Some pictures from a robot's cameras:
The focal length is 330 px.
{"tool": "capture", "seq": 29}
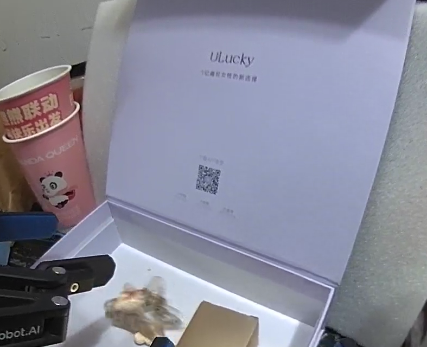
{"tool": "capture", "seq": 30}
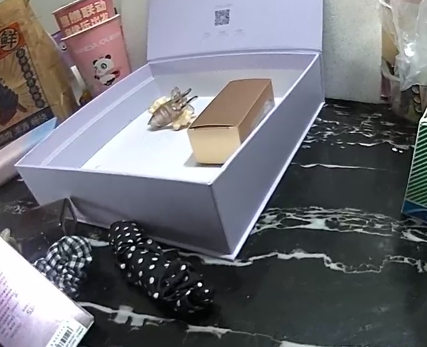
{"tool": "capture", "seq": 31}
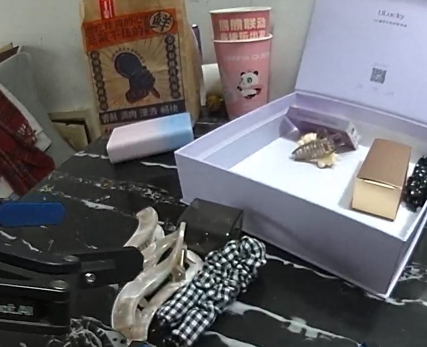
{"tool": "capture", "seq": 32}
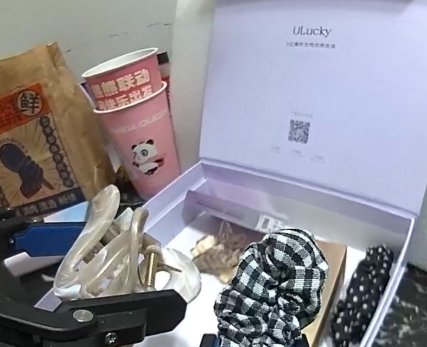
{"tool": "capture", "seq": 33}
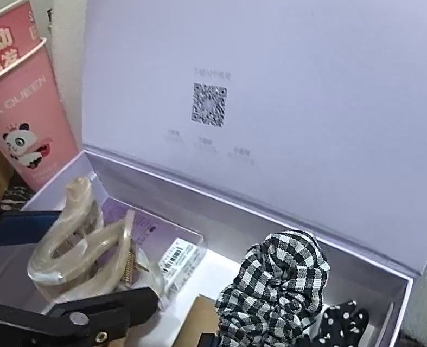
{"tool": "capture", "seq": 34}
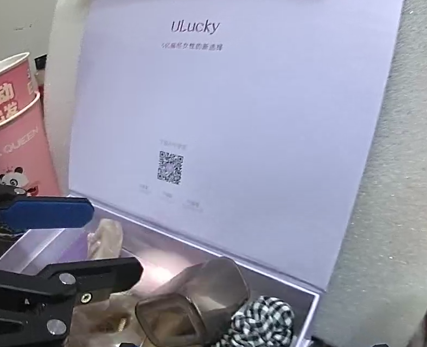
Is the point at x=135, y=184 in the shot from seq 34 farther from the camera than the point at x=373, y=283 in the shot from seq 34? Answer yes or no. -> yes
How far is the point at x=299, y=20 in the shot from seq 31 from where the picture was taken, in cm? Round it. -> 44
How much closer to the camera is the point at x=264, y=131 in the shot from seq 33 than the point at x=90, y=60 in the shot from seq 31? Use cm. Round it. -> 32
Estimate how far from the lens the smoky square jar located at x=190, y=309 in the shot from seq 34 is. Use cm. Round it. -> 15
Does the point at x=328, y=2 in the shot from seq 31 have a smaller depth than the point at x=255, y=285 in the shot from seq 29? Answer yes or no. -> no
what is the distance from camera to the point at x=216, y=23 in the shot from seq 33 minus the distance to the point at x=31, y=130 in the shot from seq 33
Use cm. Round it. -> -10
